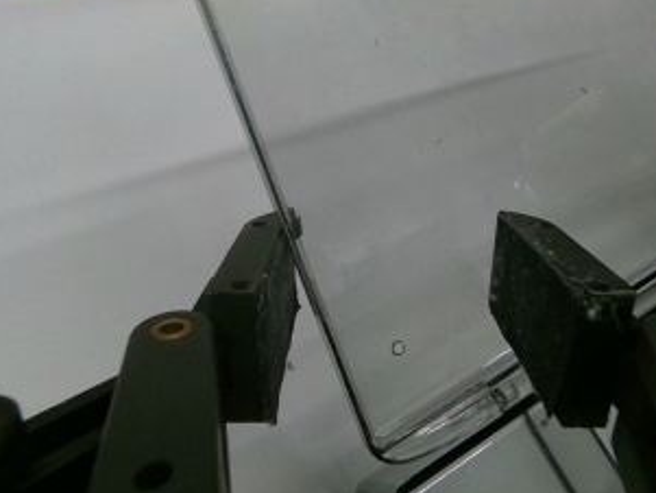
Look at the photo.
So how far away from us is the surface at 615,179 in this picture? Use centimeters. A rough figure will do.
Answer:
20
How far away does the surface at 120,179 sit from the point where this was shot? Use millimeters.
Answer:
153
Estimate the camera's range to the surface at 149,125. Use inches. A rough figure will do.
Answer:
6
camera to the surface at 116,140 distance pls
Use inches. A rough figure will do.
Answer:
6
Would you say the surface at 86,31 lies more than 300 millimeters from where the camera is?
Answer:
no
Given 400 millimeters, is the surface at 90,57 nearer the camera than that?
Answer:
yes
